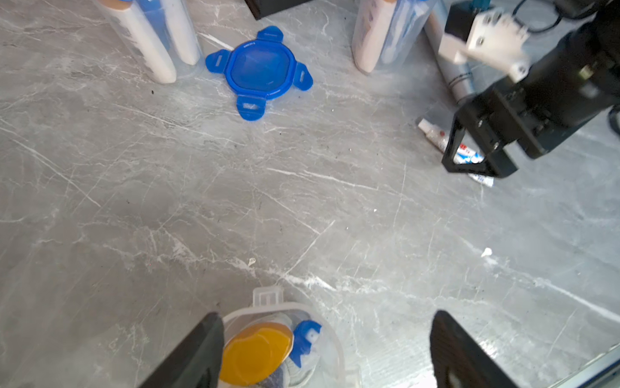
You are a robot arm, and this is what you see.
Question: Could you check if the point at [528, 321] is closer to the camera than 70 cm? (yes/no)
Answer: yes

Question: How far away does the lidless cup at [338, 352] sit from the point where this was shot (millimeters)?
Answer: I'd estimate 263 mm.

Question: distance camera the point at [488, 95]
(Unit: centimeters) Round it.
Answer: 22 cm from the camera.

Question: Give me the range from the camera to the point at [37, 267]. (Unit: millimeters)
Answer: About 283 mm.

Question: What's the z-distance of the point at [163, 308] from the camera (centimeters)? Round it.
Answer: Around 28 cm.

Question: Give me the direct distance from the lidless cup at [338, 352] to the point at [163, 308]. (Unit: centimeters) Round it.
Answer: My estimate is 16 cm.

